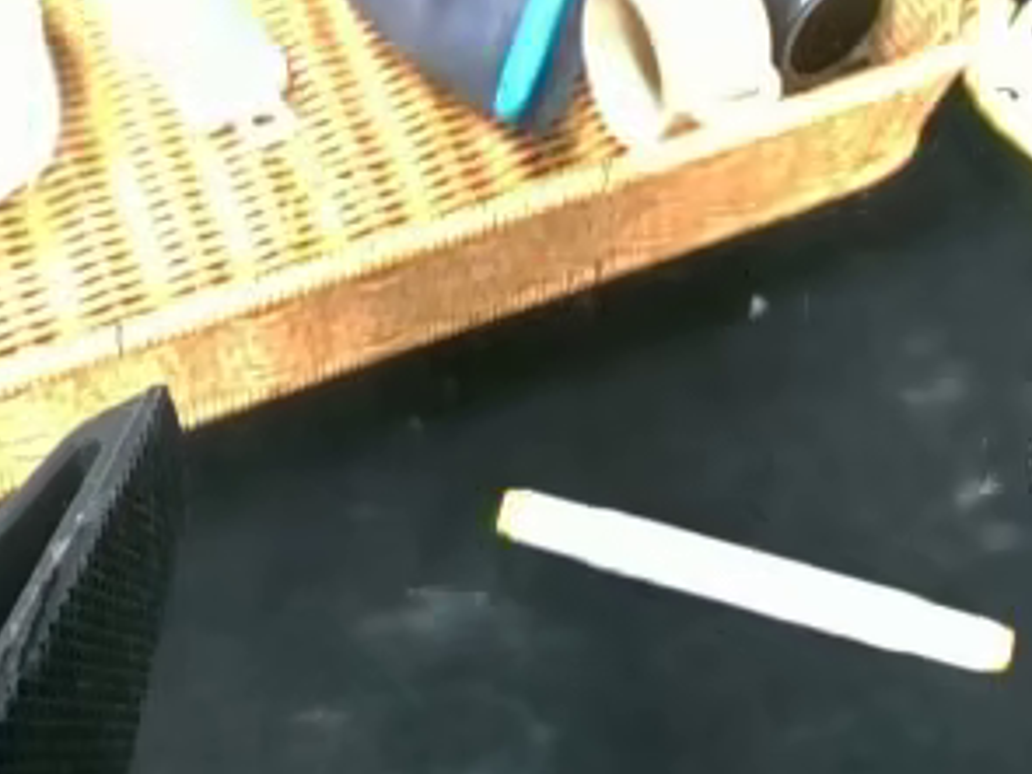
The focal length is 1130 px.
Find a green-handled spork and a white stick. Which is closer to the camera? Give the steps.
Green-handled spork: at (1026, 68), depth ≈ 39.3 cm
White stick: at (627, 544), depth ≈ 32.9 cm
Depths: 32.9 < 39.3
Answer: white stick
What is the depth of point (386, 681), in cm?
32.2
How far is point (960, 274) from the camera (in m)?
0.376
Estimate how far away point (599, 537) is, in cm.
32.8
